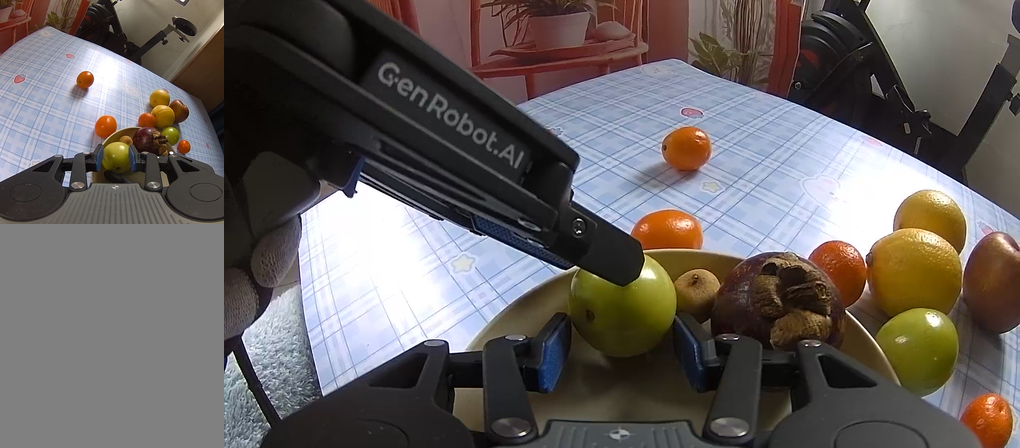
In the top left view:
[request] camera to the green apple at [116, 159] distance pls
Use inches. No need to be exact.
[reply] 6
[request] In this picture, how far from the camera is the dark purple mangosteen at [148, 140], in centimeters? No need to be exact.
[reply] 19
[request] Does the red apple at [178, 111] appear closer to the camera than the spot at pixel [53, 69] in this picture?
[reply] no
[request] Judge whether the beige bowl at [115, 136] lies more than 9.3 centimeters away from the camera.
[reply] yes
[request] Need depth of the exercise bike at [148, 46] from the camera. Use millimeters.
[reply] 875
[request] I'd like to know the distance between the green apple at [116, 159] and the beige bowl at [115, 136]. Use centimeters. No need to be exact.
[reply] 5
